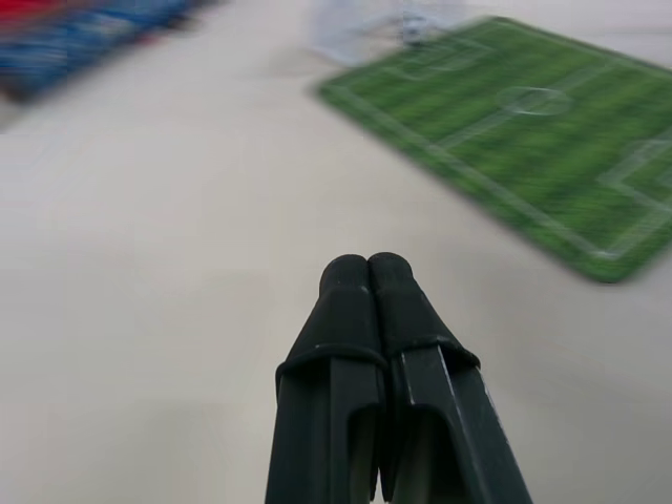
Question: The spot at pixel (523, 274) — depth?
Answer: about 15.9 cm

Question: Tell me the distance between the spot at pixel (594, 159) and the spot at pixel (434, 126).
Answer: about 8.3 cm

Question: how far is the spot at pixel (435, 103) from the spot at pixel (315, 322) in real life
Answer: about 21.7 cm

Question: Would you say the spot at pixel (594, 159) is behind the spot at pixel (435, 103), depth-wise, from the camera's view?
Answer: no

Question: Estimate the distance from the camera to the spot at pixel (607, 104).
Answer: about 23.5 cm

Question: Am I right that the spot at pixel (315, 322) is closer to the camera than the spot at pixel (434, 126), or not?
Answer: yes

